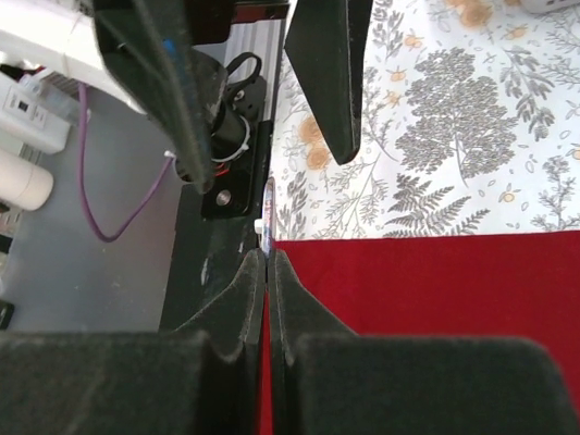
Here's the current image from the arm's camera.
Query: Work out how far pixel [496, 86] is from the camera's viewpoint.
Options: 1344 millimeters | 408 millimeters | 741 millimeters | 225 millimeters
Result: 408 millimeters
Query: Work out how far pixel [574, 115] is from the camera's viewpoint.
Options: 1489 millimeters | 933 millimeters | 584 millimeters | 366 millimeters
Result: 366 millimeters
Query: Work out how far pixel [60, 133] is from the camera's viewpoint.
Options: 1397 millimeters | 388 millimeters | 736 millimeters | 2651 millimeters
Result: 736 millimeters
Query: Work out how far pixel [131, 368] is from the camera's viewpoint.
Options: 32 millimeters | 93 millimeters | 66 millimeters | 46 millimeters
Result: 32 millimeters
